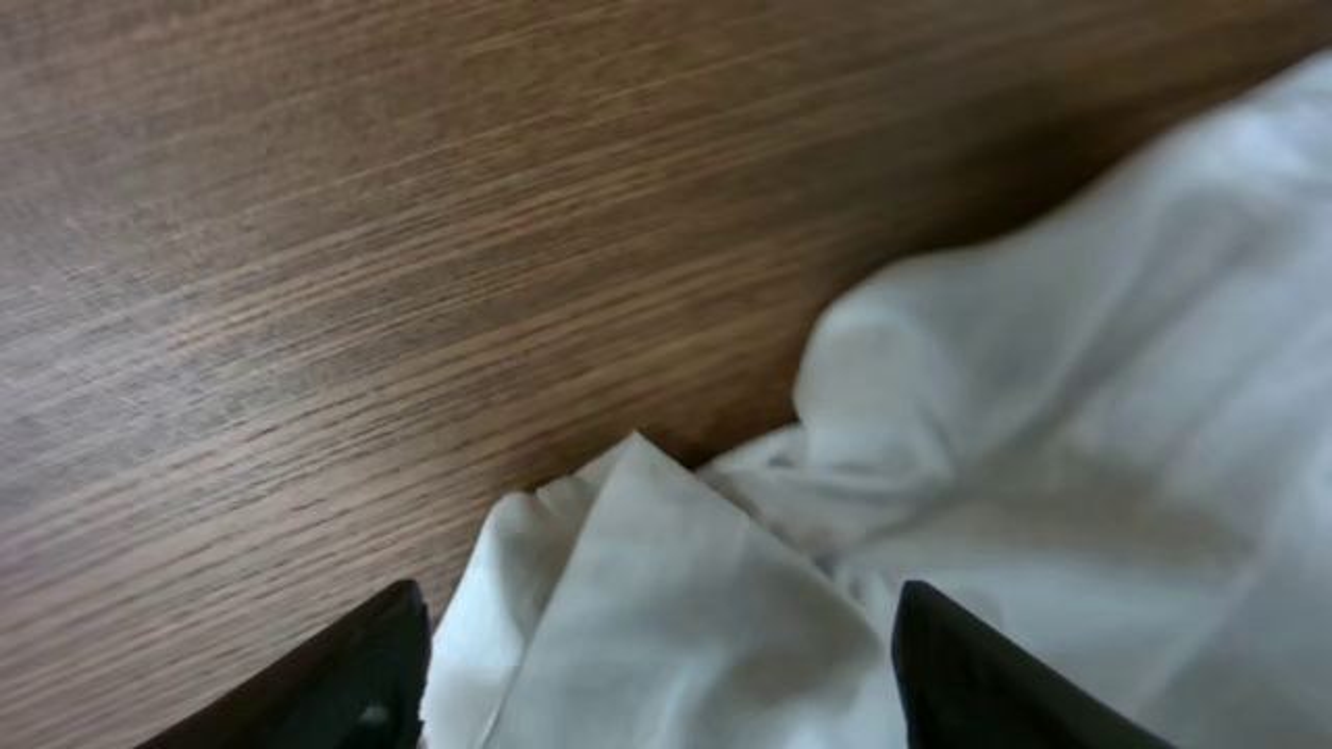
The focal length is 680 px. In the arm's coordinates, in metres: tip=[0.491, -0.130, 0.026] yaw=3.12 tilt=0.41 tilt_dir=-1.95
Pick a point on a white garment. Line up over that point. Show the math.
White garment: pixel (1052, 454)
Spot straight below the gripper: (637, 545)
Offset right in the picture ≈ 0.087 m
Offset up in the picture ≈ 0.015 m
Picture right, in the arm's axes = (cos(yaw), sin(yaw)) = (cos(3.12), sin(3.12)) = (-1.000, 0.022)
Picture up, in the arm's axes = (-sin(yaw), cos(yaw)) = (-0.022, -1.000)
Move = offset right * picture right + offset up * picture up = 0.087 * (-1.000, 0.022) + 0.015 * (-0.022, -1.000) = (-0.087, -0.013) m
New position = tip + move = (0.491, -0.130) + (-0.087, -0.013) = (0.404, -0.143) m
Length of the move = sqrt((-0.087)^2 + (-0.013)^2) = 0.088 m
Lined up to begin with (within 0.02 m)? 0.088 >= 0.02, so no
